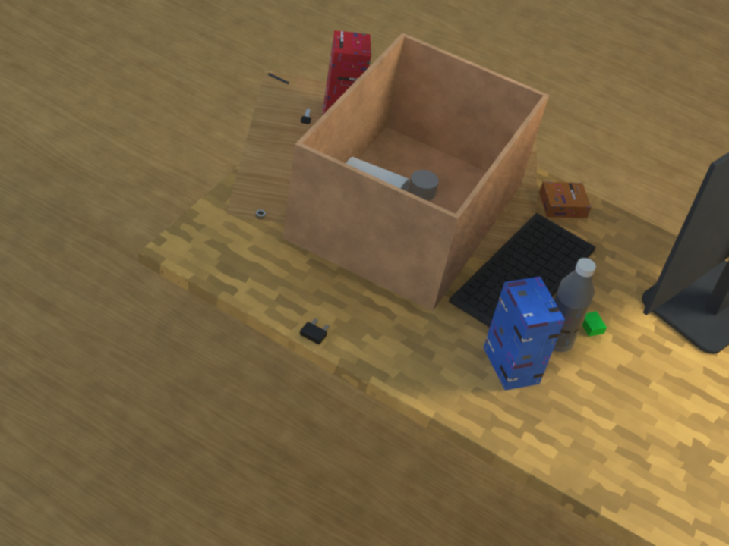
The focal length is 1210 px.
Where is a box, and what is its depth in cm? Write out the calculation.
Position in the image: (564, 199)
Edges: (541, 199), (587, 200)
Span in the image = √((587 − 541)² + (200 − 199)²) = 46 px
True span ≈ 8.8 cm
Depth = focal length × true span ÷ span in the image = 1210 × 8.8 ÷ 46 = 231.5 cm
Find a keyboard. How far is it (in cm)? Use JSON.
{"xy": [520, 261], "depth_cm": 217.9}
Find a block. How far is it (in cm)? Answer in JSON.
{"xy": [594, 324], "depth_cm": 209.0}
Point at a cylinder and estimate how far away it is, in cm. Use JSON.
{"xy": [424, 184], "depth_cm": 225.4}
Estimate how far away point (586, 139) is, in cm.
358.1
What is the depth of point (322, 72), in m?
3.625
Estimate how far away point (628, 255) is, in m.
2.252
